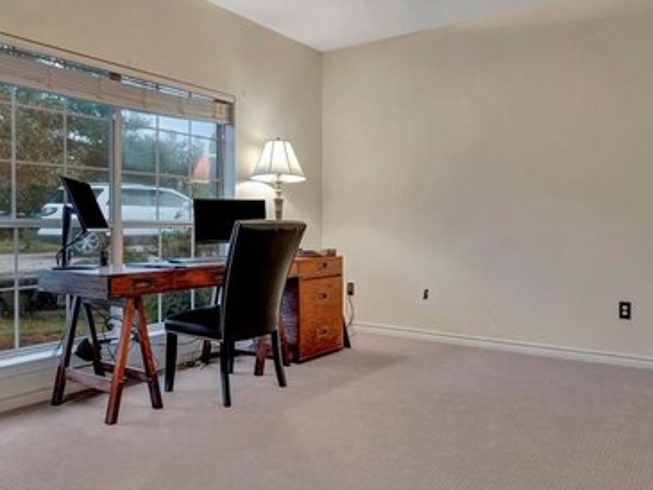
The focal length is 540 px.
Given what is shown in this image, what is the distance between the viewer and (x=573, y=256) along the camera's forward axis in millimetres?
3575

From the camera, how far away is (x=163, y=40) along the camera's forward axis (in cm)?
369

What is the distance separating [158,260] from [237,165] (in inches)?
37.5

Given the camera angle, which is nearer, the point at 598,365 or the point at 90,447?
the point at 90,447

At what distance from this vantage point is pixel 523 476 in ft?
6.38

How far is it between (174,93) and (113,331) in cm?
165

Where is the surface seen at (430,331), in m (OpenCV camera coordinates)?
(0.86, 0.71, 4.31)

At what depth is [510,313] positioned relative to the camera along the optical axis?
152 inches

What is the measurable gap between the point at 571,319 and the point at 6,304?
11.4 ft

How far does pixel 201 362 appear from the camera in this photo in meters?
3.79

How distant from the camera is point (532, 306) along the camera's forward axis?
12.4ft

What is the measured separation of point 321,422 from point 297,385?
2.07ft

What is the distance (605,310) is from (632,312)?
0.17 meters

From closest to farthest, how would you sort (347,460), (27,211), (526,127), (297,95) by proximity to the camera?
(347,460) → (27,211) → (526,127) → (297,95)

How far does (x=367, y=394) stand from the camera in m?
2.99

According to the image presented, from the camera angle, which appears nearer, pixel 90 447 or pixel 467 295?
pixel 90 447

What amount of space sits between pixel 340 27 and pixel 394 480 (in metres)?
3.50

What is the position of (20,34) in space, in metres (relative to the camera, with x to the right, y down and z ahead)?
(-1.55, -1.08, 3.01)

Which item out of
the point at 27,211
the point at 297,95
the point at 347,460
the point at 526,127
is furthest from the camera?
the point at 297,95

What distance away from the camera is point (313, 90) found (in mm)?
4890

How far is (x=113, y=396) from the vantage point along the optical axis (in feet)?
8.91

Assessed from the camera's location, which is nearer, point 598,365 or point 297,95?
point 598,365

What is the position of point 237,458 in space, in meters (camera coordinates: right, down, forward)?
(-0.35, 0.86, 2.23)
